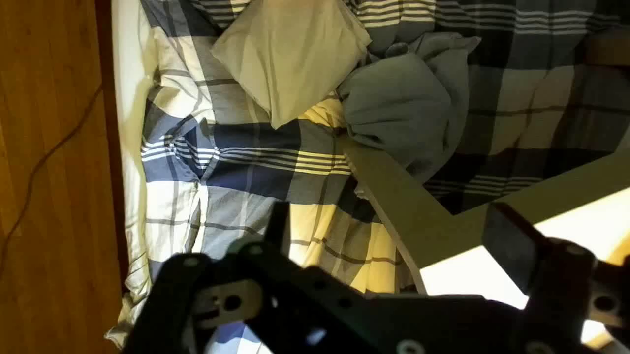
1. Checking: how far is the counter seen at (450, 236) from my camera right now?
286 mm
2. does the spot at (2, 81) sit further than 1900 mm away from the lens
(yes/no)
no
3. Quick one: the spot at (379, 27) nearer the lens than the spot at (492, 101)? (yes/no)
yes
